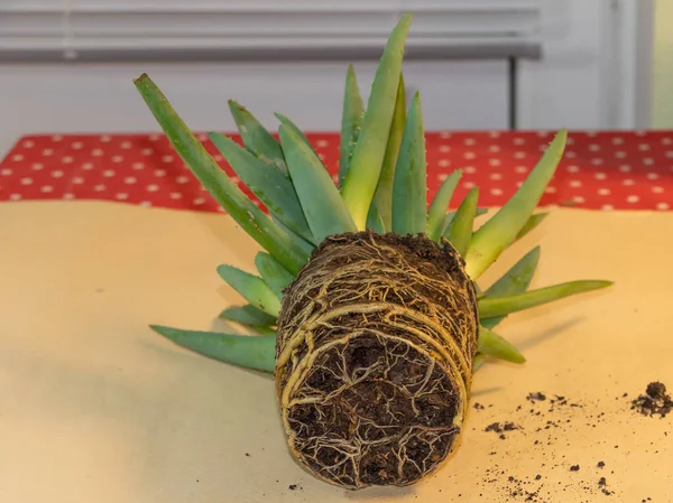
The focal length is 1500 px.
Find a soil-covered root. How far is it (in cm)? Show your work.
Pixel: (377, 359)
Endpoints: (357, 486), (393, 235)
Apparent span = sqrt((393 - 357)^2 + (486 - 235)^2) = 254 px
True span ≈ 13.9 cm
Depth = focal length * true span / apparent span = 1500 * 13.9 / 254 = 82.1 cm
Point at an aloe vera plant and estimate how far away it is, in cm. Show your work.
Pixel: (363, 280)
Endpoints: (347, 72), (424, 475)
Apparent span = sqrt((424 - 347)^2 + (475 - 72)^2) = 410 px
True span ≈ 24.2 cm
Depth = focal length * true span / apparent span = 1500 * 24.2 / 410 = 88.5 cm
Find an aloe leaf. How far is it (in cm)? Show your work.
Pixel: (375, 129)
Endpoints: (357, 227), (406, 15)
Apparent span = sqrt((406 - 357)^2 + (227 - 15)^2) = 218 px
True span ≈ 14.0 cm
Depth = focal length * true span / apparent span = 1500 * 14.0 / 218 = 96.3 cm
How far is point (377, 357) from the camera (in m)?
0.81
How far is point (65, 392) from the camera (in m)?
0.98
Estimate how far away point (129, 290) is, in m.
1.11
